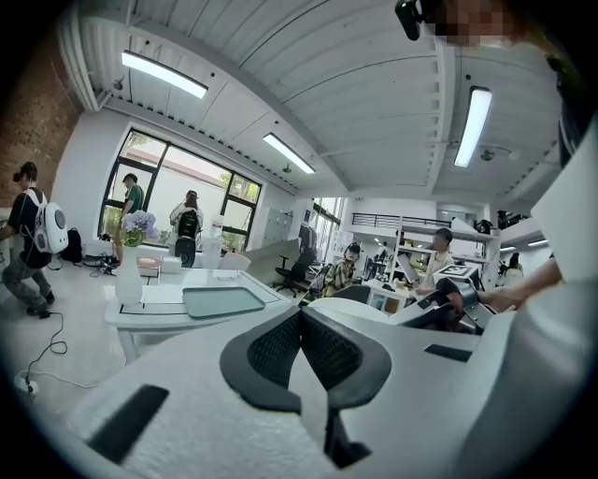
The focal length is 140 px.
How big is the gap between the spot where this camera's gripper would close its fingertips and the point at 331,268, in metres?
1.674

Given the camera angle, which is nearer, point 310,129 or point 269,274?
point 310,129

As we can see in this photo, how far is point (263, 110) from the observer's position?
5.526 ft

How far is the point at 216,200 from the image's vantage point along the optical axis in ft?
10.565

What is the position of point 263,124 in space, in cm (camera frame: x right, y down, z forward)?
(-61.6, -193.8, 200.0)

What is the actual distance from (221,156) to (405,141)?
3668 mm

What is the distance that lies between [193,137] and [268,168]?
2025 mm

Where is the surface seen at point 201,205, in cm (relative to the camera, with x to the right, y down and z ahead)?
(-235.0, -78.4, 296.1)

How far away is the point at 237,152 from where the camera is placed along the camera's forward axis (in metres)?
2.970

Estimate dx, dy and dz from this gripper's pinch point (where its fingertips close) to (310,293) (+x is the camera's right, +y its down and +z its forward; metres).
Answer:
(0.139, 0.644, 1.590)

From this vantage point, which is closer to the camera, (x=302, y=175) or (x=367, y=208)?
(x=302, y=175)

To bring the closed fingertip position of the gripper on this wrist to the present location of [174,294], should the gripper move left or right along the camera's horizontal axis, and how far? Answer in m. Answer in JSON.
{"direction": "left", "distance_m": 0.555}

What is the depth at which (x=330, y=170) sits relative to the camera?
2720mm

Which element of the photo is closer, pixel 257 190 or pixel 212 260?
pixel 212 260

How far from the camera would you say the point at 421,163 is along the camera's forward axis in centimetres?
190.7

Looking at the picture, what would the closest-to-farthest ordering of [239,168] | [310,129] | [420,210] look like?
[310,129] < [239,168] < [420,210]

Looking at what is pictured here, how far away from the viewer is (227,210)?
3.491 m

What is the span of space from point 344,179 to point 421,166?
169.9 centimetres

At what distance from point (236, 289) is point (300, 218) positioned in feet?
15.001

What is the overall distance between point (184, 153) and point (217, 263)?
2.637 m

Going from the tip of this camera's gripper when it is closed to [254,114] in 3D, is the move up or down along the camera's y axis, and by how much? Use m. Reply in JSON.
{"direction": "up", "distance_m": 2.019}

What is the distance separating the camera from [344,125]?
1735 mm

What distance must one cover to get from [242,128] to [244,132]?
4.10 inches

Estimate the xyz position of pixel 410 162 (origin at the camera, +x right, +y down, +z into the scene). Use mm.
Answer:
(2055, -1393, 2013)

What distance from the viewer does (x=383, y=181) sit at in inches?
117.17

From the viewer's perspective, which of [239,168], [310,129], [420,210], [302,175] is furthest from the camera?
[420,210]

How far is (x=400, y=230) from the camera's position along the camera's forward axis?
2.348 metres
